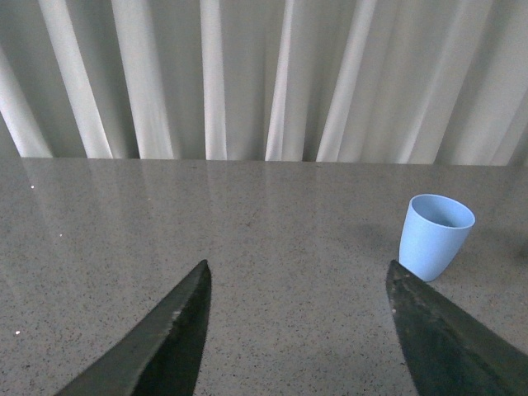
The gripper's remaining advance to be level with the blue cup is 0.242 metres.
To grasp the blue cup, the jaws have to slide right.
